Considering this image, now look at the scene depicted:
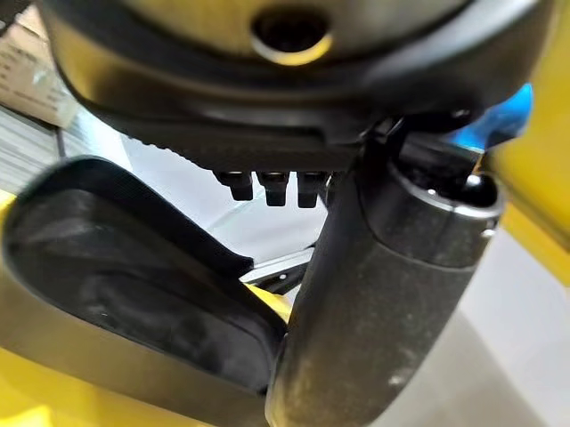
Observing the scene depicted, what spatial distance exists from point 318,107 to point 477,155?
3.1 cm

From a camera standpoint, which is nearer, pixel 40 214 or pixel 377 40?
pixel 377 40

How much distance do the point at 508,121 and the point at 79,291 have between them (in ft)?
0.65

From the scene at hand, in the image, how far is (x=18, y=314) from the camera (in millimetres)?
117

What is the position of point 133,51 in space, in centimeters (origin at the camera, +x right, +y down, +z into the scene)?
(-2.7, -2.9, 4.4)

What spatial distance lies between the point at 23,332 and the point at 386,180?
0.552ft

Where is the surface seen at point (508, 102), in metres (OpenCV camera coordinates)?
(0.043, -0.025, 0.055)

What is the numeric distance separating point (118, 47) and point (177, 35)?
1.0 cm

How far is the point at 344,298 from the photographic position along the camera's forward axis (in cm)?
6.4

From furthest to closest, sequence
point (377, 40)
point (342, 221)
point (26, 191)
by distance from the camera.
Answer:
point (26, 191) → point (342, 221) → point (377, 40)

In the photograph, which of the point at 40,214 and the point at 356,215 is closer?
the point at 356,215

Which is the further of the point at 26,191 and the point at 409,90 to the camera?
the point at 26,191

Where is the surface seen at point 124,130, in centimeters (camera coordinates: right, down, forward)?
(-3.8, -2.0, 5.8)

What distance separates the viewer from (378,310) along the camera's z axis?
0.202 feet

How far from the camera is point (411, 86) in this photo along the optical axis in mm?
47

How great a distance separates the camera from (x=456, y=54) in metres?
0.04

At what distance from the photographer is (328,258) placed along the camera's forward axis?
6.7 cm

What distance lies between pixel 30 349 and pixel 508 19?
20.1 centimetres

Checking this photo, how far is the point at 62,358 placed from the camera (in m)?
0.13

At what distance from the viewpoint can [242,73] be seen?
0.05 metres

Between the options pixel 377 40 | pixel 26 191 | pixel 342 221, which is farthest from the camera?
pixel 26 191

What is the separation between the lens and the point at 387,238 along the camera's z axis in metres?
0.05
